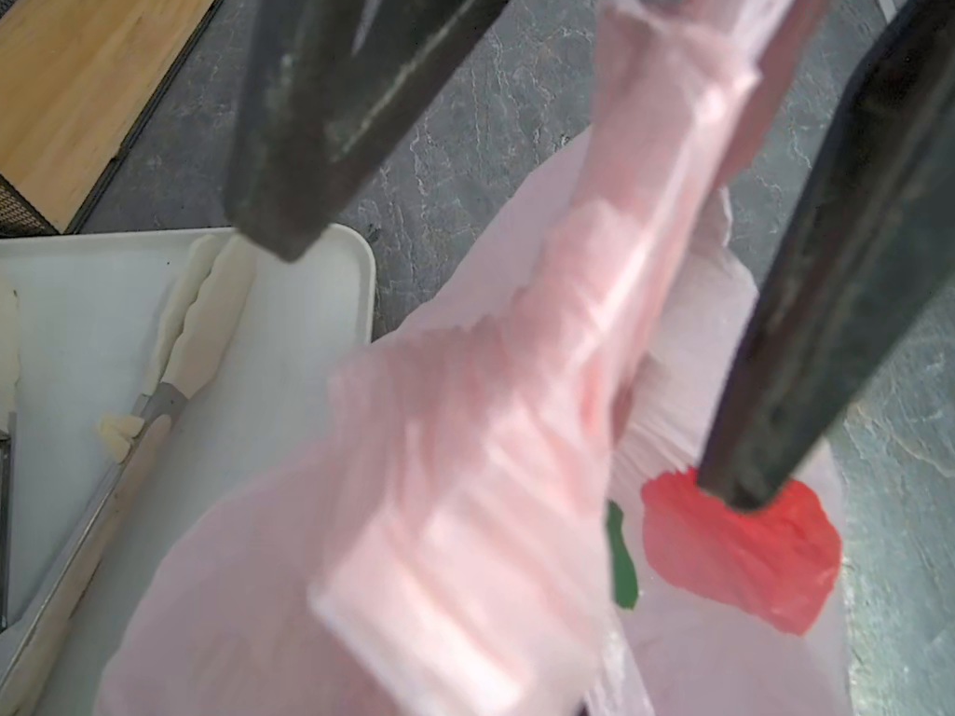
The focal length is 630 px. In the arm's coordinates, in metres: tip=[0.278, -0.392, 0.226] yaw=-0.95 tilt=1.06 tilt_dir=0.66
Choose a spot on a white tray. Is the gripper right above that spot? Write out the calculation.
White tray: pixel (287, 341)
Going straight down, the gripper lands at: (527, 690)
Gap right in the picture ≈ -0.127 m
Gap up in the picture ≈ 0.155 m
Picture right, in the arm's axes = (cos(yaw), sin(yaw)) = (cos(-0.95), sin(-0.95)) = (0.582, -0.813)
Picture up, in the arm's axes = (-sin(yaw), cos(yaw)) = (0.813, 0.582)
Move = gap right · picture right + gap up · picture up = -0.127 · (0.582, -0.813) + 0.155 · (0.813, 0.582) = (0.052, 0.193) m
New position = tip + move = (0.278, -0.392) + (0.052, 0.193) = (0.330, -0.199) m
Length of the move = √(0.052² + 0.193²) = 0.200 m
Lined up (within 0.02 m)? 0.200 ≥ 0.02, so no
